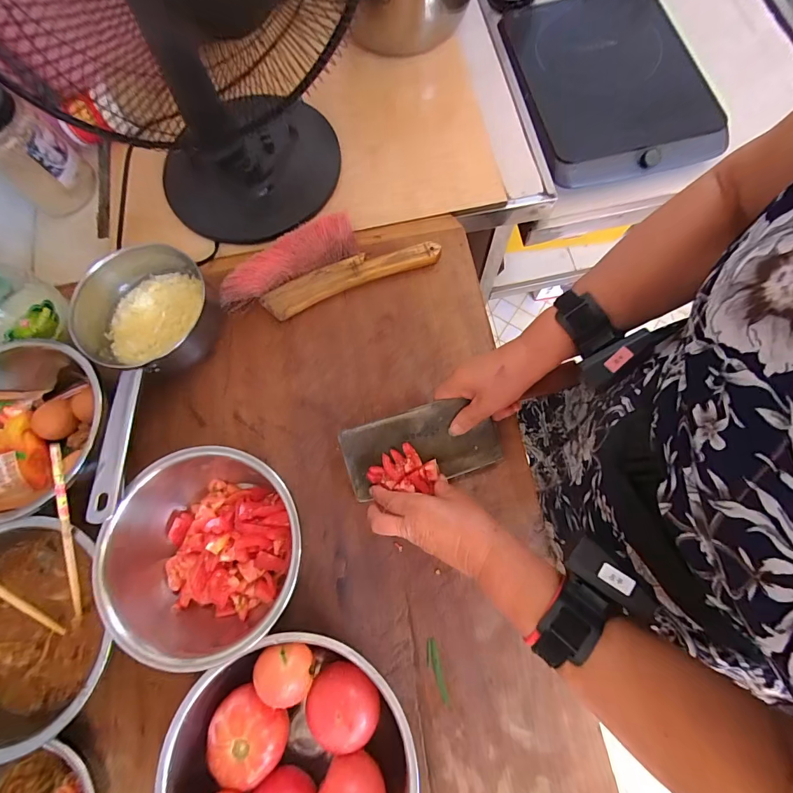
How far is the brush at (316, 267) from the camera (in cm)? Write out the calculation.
Opposite edges: (220, 303), (439, 246)
Actual span across the view ≈ 31.1 cm
Span in the image = √((439 - 220)² + (303 - 246)²) = 226 px
Focal length ≈ 390 px
Depth = focal length · actual span / span in the image = 390 · 31.1 / 226 = 53.7 cm
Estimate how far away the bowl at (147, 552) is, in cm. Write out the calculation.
Opposite edges: (197, 446), (197, 672)
Actual span across the view ≈ 23.5 cm
Span in the image = 672 - 446 = 226 px
Depth = focal length · actual span / span in the image = 390 · 23.5 / 226 = 40.6 cm
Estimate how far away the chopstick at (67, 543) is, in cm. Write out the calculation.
Opposite edges: (54, 443), (78, 619)
Actual span across the view ≈ 17.5 cm
Span in the image = √((78 - 54)² + (619 - 443)²) = 178 px
Depth = focal length · actual span / span in the image = 390 · 17.5 / 178 = 38.3 cm
